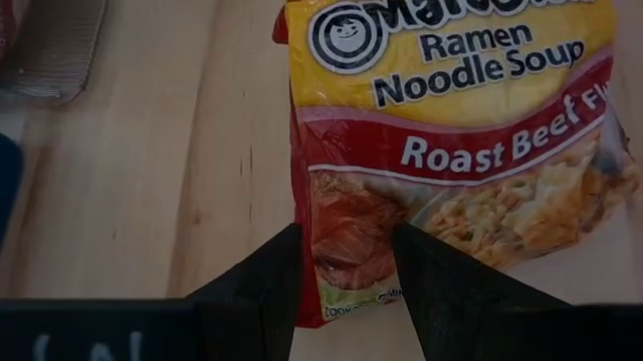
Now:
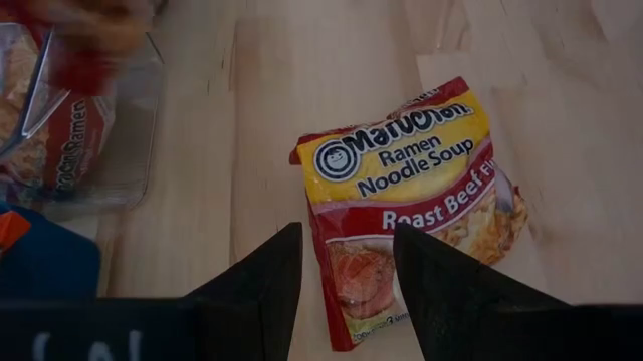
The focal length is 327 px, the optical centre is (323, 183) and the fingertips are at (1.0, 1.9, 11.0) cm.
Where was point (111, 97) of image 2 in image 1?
out of view
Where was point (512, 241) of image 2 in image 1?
[599, 220]
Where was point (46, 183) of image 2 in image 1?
out of view
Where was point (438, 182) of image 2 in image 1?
[510, 103]
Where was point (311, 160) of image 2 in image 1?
[305, 30]
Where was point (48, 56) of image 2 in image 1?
out of view
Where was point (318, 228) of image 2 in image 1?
[301, 146]
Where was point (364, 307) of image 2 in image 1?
[350, 274]
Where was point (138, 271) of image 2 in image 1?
[67, 184]
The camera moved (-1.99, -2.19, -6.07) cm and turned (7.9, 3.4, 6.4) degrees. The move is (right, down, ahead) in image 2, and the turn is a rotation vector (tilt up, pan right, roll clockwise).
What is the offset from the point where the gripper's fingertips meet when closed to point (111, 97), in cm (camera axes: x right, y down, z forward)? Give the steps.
Same point in image 1: out of view, so can't triangulate
Depth ≈ 19.1 cm
Right of the camera ≈ -12.6 cm
Down from the camera ≈ -5.1 cm
From the fingertips = (right, down, depth) - fingertips = (-12.6, -5.1, 19.1) - (1.0, 1.9, 11.0) = (-13.6, -7.0, 8.1) cm
Is that point where the fingertips would close? no
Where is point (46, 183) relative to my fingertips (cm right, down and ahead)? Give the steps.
Same point in image 1: out of view, so can't triangulate
Depth ≈ 19.6 cm
Right of the camera ≈ -16.9 cm
Down from the camera ≈ 0.0 cm
From the fingertips = (right, down, depth) - fingertips = (-16.9, 0.0, 19.6) - (1.0, 1.9, 11.0) = (-17.9, -1.9, 8.6) cm
Is that point where the fingertips would close? no
